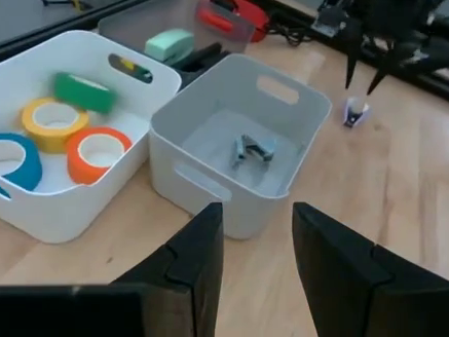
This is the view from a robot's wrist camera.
State the distance between the gripper fingertips and the tape at (48, 143). In centimetres, please. No need to be exact. Leave out the unit.
28
